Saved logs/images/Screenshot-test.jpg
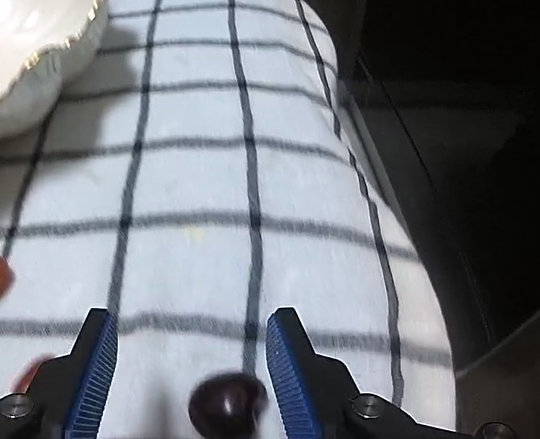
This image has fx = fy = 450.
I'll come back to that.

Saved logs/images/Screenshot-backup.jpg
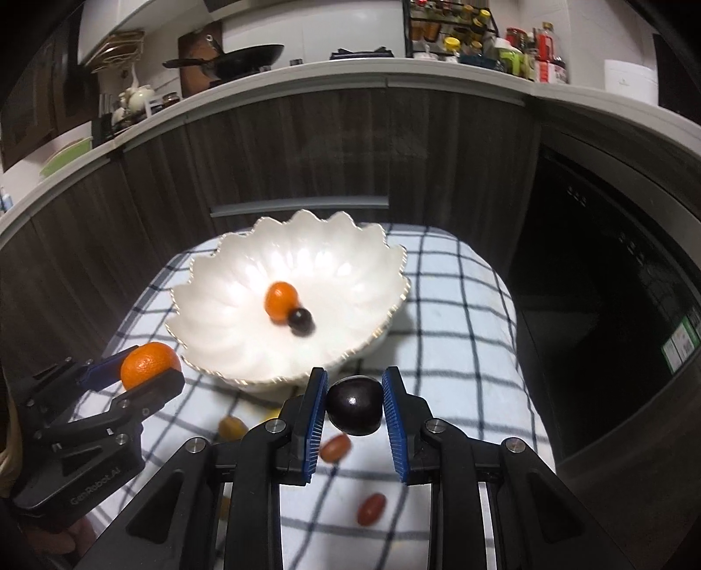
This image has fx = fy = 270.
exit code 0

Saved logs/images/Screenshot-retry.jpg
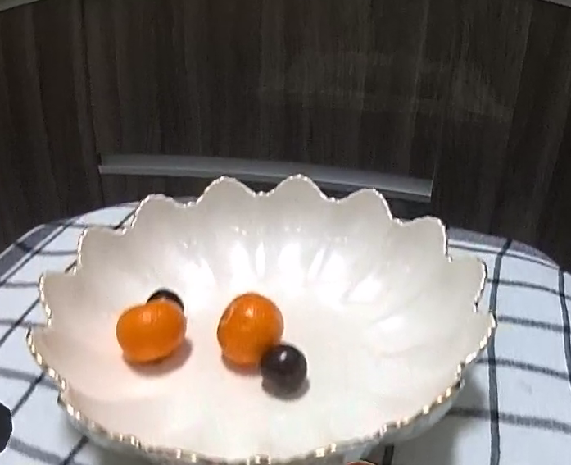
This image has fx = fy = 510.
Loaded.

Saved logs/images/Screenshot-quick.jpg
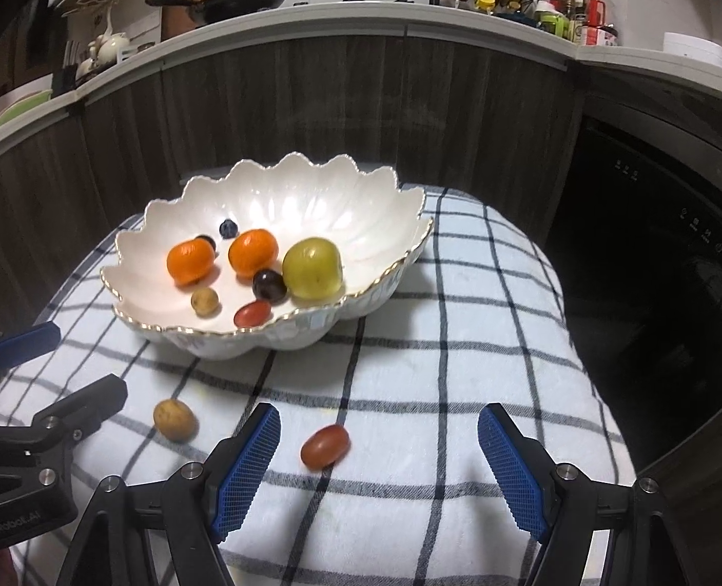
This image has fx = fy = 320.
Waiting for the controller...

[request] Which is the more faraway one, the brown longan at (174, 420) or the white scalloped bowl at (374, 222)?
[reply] white scalloped bowl
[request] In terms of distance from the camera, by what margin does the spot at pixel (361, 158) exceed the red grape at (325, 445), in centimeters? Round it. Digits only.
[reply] 53
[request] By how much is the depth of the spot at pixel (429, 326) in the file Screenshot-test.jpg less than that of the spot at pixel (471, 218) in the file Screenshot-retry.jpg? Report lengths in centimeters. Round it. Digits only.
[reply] 57
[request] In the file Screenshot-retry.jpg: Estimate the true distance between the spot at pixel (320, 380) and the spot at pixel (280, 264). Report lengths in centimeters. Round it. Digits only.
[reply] 13
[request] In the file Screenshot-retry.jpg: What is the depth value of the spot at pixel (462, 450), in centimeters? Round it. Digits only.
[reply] 26
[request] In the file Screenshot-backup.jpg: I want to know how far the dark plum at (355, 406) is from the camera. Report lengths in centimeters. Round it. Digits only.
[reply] 11
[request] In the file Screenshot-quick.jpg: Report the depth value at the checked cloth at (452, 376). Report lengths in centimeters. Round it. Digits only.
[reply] 20
